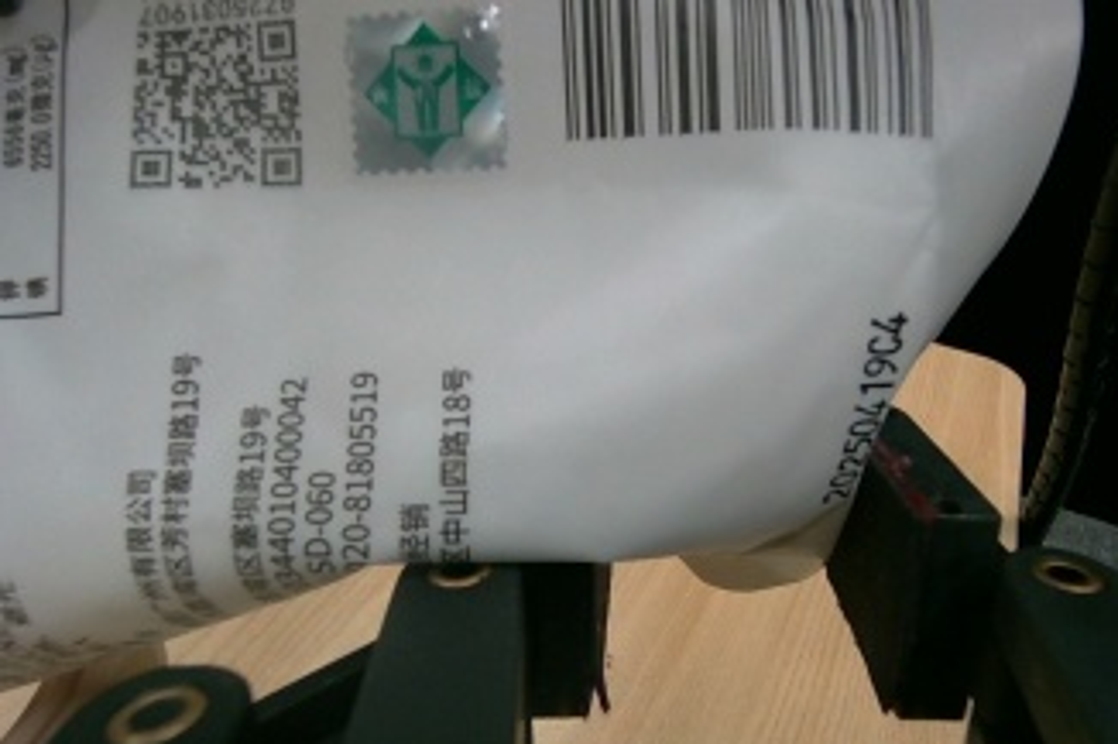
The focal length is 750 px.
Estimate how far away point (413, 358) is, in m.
0.061
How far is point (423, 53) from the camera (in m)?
0.060
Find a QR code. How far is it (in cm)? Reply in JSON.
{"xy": [217, 77], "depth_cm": 6.0}
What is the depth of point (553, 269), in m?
0.061
